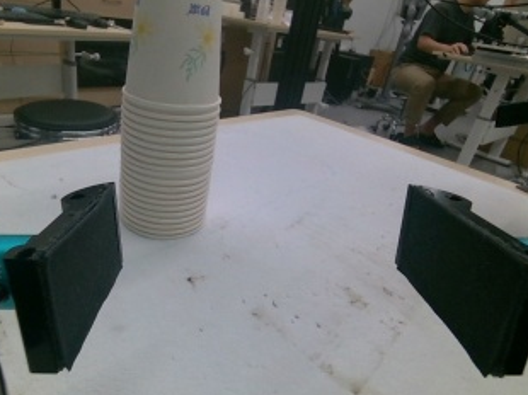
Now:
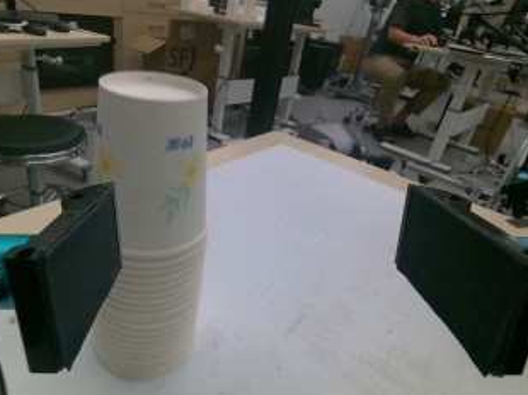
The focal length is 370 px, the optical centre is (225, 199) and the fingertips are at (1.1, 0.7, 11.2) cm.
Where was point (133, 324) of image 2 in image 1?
[153, 178]
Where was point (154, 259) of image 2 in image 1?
[173, 113]
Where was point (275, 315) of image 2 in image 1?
[278, 216]
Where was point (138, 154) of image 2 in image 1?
[166, 14]
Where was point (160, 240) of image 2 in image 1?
[181, 95]
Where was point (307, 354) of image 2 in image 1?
[304, 241]
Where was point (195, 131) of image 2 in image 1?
[211, 4]
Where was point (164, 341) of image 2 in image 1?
[179, 201]
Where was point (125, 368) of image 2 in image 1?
[140, 225]
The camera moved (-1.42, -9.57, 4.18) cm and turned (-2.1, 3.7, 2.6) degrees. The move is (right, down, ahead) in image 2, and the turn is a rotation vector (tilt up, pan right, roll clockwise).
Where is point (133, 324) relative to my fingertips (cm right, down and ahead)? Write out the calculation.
Same point in image 1: (153, 178)
Lens distortion: small
Without the rotation = (153, 178) rotated by (2.1, -3.7, -2.6) degrees = (126, 168)
Parallax in y = 168 − 324 = -156 px
Pixels from centre = 168 − 199 = -31 px
Depth = (focal length × move down − pixels from centre × move ahead) / parallax = (370 × (-9.57) − (-31) × 4.18) / (-156) = (-3540.9 − (-129.58)) / (-156) = -3411.32 / (-156) = 21.9 cm
Right of the camera = (x − centre x) × depth / focal length = (133 − 225) × 21.9 / 370 = -5.4 cm
Down from the camera = (y − centre y) × depth / focal length = (324 − 199) × 21.9 / 370 = 7.4 cm
Offset = (right, down, depth) − fingertips = (-5.4, 7.4, 21.9) − (1.1, 0.7, 11.2) = (-6.5, 6.7, 10.7) cm
Between the fingers? no
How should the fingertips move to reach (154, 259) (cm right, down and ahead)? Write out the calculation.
Same point in image 1: (173, 113)
Lens distortion: small
Without the rotation = (173, 113) rotated by (2.1, -3.7, -2.6) degrees = (144, 101)
Parallax in y = 101 − 259 = -158 px
Pixels from centre = 101 − 199 = -98 px
Depth = (focal length × move down − pixels from centre × move ahead) / parallax = (370 × (-9.57) − (-98) × 4.18) / (-158) = (-3540.9 − (-409.64)) / (-158) = -3131.26 / (-158) = 19.8 cm
Right of the camera = (x − centre x) × depth / focal length = (154 − 225) × 19.8 / 370 = -3.8 cm
Down from the camera = (y − centre y) × depth / focal length = (259 − 199) × 19.8 / 370 = 3.2 cm
Offset = (right, down, depth) − fingertips = (-3.8, 3.2, 19.8) − (1.1, 0.7, 11.2) = (-4.9, 2.5, 8.6) cm
Between the fingers? no
